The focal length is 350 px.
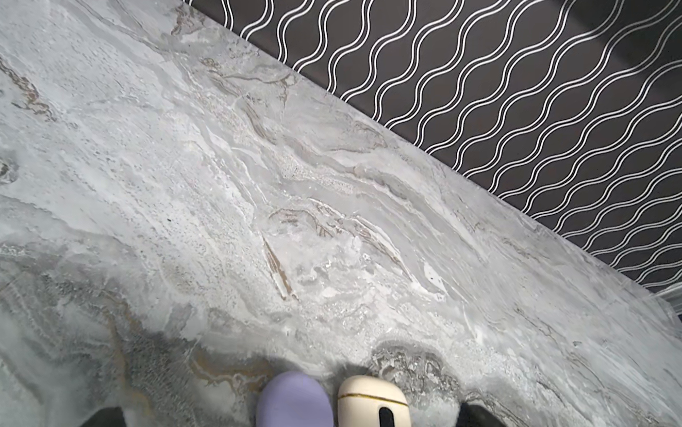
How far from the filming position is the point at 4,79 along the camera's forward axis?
0.732 ft

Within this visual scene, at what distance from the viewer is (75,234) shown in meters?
0.196

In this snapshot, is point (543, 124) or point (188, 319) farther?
point (543, 124)

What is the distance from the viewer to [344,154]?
419 mm

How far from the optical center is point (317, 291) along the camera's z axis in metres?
0.282

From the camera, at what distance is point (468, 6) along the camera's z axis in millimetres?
466

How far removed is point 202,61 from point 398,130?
0.318 metres

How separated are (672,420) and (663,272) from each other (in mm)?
371

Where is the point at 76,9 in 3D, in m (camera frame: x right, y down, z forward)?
(-0.250, -0.179, 0.302)

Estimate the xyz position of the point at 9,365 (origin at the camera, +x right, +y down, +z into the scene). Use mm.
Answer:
(-162, 70, 146)

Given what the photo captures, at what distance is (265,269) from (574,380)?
0.382m

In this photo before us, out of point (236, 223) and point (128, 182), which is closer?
point (128, 182)

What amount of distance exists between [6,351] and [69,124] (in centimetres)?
15.6

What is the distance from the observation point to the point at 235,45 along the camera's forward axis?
418 mm

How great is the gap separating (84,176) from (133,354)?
123 mm

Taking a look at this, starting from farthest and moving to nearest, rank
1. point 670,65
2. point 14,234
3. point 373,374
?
point 670,65 > point 373,374 > point 14,234

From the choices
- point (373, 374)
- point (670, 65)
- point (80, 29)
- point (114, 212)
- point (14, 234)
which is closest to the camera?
point (14, 234)

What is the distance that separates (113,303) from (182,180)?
0.355 feet

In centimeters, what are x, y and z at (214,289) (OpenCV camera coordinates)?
(-8.9, 4.9, 23.0)

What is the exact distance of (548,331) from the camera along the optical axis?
0.453 metres

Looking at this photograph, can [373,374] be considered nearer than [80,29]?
Yes

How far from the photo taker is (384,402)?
0.764 ft

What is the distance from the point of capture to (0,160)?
19.3 centimetres
